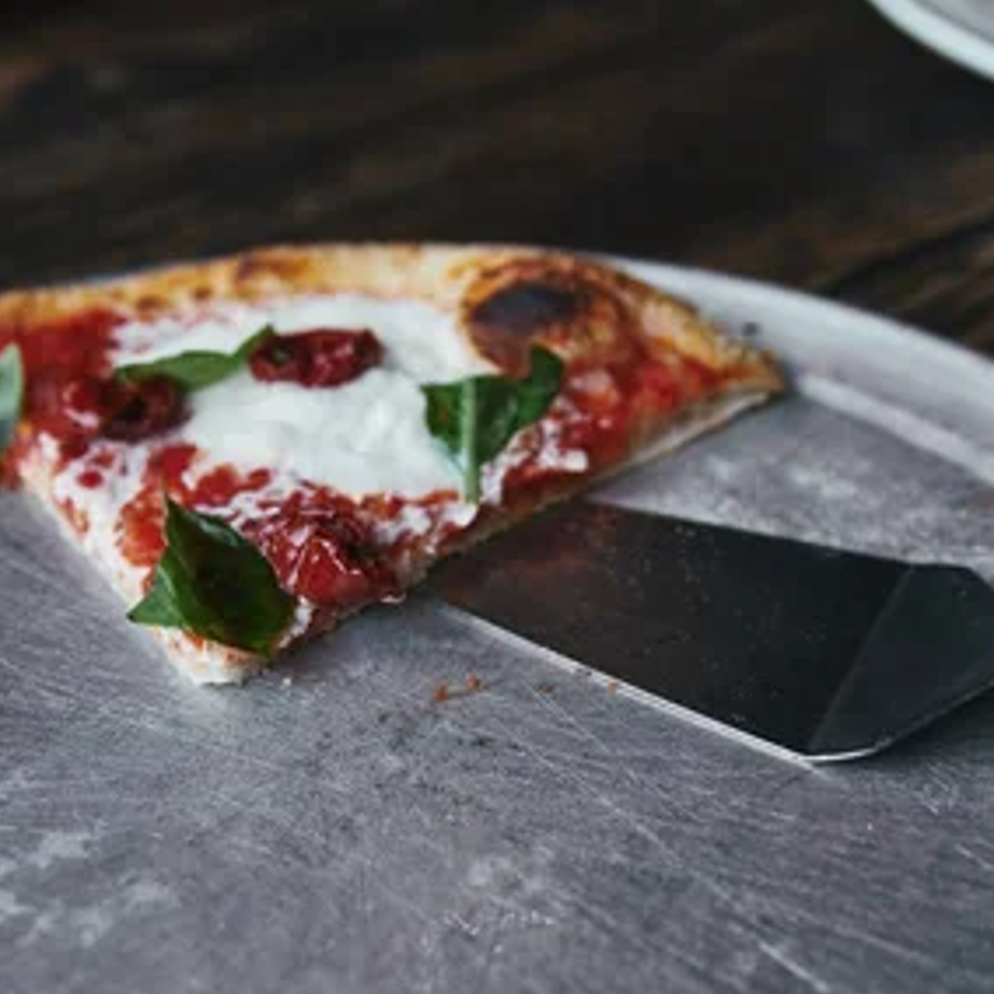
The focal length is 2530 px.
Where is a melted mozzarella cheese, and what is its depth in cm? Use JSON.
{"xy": [323, 418], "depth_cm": 44.1}
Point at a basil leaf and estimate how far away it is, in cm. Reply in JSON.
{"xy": [215, 586], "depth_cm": 40.0}
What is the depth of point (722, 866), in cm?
36.5
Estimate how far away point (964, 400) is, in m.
0.449
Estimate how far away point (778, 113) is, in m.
0.590
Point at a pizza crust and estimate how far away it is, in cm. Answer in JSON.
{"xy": [432, 281], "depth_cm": 47.9}
